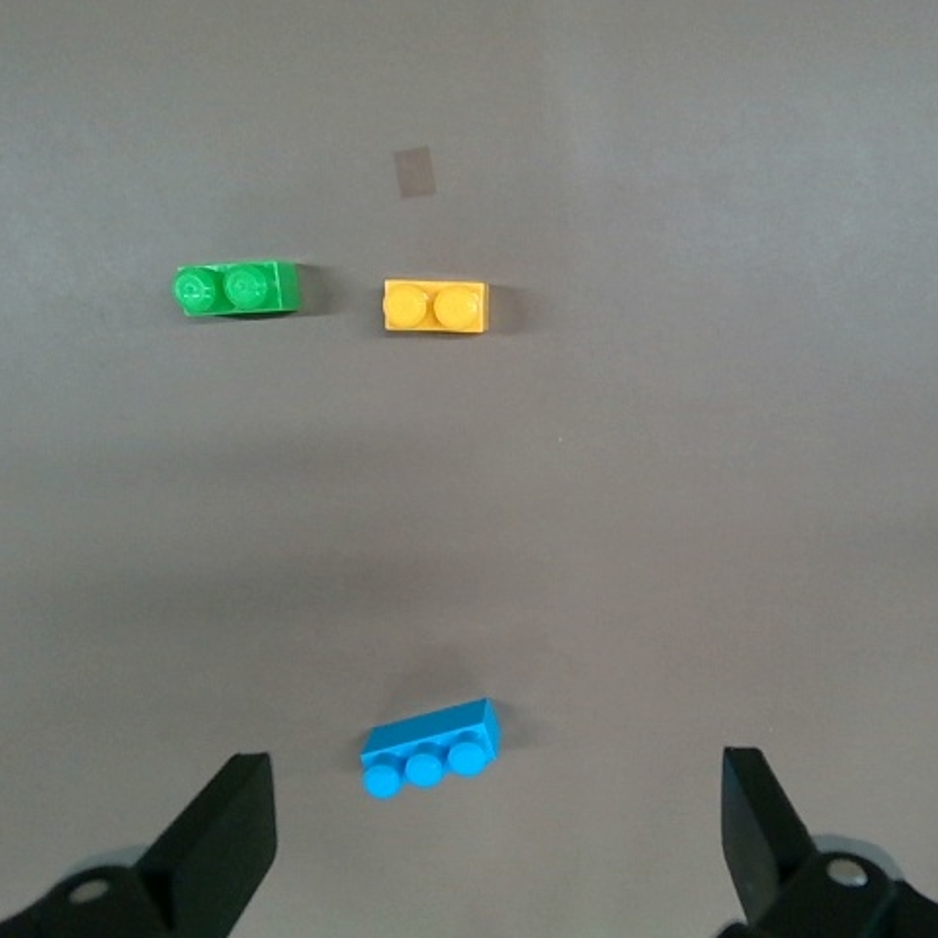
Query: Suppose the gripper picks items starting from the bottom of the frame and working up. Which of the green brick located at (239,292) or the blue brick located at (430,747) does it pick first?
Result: The blue brick
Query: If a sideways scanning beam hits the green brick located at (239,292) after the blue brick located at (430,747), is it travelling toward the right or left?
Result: Left
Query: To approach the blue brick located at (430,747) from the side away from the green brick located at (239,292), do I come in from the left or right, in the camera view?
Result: Right
